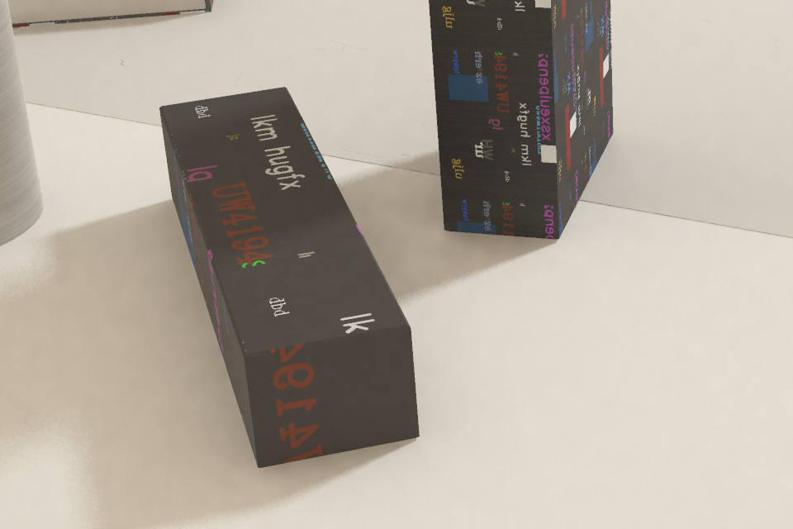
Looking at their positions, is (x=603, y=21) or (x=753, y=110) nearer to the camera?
(x=603, y=21)

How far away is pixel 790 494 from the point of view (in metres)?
0.481

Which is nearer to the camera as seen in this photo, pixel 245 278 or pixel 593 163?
pixel 245 278

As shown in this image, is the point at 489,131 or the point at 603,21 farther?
the point at 603,21

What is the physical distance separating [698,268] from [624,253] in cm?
2.6

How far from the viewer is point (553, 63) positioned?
588 millimetres

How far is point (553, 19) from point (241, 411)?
0.528 feet

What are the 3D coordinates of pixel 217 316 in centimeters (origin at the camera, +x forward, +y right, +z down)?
(55.6, -5.3, 1.5)

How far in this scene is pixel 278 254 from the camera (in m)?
0.543

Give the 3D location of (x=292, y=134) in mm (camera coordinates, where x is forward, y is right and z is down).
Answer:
(621, -35, -44)

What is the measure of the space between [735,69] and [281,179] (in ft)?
0.764

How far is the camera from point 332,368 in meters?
0.500

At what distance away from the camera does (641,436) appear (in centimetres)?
51.0

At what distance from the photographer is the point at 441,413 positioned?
52.8 centimetres

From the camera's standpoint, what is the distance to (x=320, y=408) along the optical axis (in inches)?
19.88

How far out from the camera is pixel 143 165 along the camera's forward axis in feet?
2.288

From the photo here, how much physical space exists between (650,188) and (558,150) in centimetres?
5.6
